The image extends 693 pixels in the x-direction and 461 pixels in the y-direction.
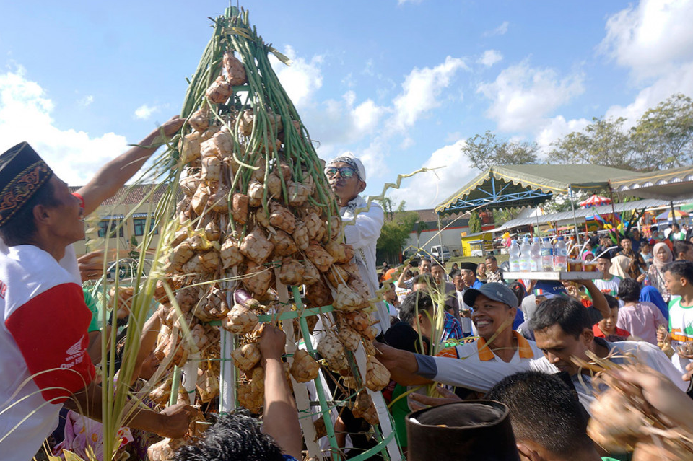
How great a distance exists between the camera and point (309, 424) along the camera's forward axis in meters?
1.98

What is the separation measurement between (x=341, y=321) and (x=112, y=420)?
89 centimetres

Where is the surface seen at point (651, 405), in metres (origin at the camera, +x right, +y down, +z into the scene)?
(0.75, 0.43, 1.10)

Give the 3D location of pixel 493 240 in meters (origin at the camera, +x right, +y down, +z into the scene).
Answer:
(6.03, 0.42, 18.55)

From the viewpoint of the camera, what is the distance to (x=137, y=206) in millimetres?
1726

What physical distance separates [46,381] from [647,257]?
14306mm

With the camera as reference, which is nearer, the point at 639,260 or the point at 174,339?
the point at 174,339

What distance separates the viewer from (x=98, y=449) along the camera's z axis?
8.00 ft

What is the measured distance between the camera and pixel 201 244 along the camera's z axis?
5.94 ft

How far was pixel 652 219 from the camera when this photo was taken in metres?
25.6

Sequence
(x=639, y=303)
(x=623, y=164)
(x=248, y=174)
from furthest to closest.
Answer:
(x=623, y=164), (x=639, y=303), (x=248, y=174)

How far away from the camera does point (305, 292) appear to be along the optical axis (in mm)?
2053

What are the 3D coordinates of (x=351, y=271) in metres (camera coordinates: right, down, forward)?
(0.02, 0.19, 2.04)

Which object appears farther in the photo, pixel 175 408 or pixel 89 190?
pixel 89 190

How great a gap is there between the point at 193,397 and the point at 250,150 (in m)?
1.03

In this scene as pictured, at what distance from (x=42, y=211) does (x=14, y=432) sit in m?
0.79

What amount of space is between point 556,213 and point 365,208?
31750 mm

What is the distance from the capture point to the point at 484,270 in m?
8.55

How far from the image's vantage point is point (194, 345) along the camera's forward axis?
145 centimetres

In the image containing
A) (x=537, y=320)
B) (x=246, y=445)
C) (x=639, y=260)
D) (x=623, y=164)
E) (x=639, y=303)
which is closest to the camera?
(x=246, y=445)

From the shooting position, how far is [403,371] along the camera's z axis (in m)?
2.20

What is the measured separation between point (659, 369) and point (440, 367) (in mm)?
1197

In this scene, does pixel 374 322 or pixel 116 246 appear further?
pixel 374 322
